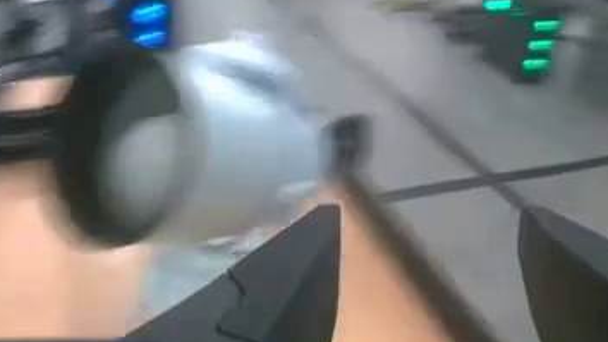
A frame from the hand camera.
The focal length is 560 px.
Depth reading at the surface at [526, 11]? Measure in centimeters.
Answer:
291.4 centimeters
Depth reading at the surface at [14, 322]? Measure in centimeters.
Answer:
38.1 centimeters
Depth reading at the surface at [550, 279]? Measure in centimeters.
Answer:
8.6 centimeters
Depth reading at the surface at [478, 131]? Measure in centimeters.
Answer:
245.9 centimeters
